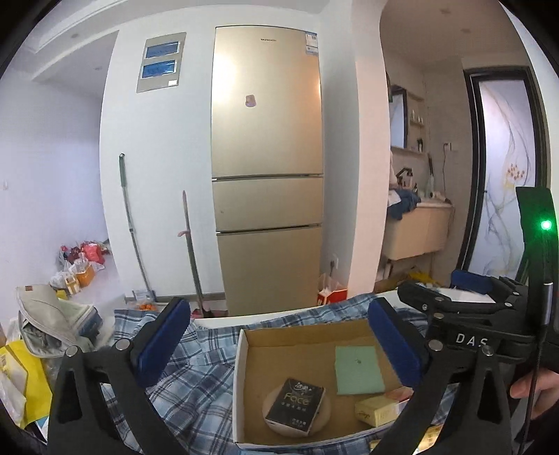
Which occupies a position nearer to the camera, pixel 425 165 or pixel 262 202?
pixel 262 202

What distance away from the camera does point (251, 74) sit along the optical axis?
76.6cm

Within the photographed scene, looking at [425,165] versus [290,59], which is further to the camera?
[425,165]

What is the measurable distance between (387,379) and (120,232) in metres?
1.737

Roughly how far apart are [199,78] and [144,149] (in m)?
0.616

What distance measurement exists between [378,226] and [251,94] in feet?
3.436

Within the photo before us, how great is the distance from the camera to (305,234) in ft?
3.481

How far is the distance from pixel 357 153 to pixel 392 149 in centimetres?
75.1

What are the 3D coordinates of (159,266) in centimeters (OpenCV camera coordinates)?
(-91.2, 22.8, 144.9)

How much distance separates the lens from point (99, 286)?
1593 mm

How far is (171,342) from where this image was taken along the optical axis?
80 mm

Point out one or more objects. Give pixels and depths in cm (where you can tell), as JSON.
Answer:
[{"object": "green folded cloth", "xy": [357, 369], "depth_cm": 25.5}, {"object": "open cardboard box", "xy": [241, 377], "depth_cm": 23.5}, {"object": "blue plaid cloth", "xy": [196, 381], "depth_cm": 23.2}, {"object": "gold-and-red carton", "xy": [378, 411]}, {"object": "yellow packet", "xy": [24, 381]}, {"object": "gold fridge", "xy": [267, 195], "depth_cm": 96.6}]

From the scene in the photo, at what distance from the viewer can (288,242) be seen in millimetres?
1055

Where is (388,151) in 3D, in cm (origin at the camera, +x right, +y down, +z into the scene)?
(66.0, -51.6, 111.0)

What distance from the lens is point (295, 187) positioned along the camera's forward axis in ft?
3.224

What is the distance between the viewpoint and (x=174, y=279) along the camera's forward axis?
1.511 m

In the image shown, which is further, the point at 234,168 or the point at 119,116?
the point at 119,116

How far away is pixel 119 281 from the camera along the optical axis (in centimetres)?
174.2
